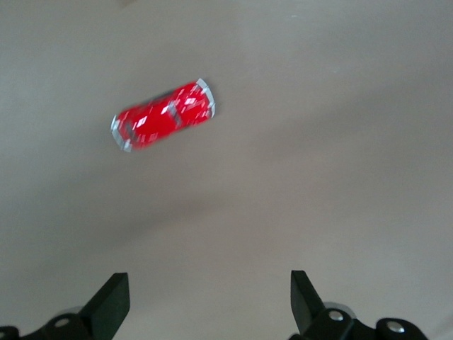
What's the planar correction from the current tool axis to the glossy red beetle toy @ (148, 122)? 7.6 centimeters to the left, 10.5 centimeters up.
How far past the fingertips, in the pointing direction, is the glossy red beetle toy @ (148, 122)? 14.1 centimeters.
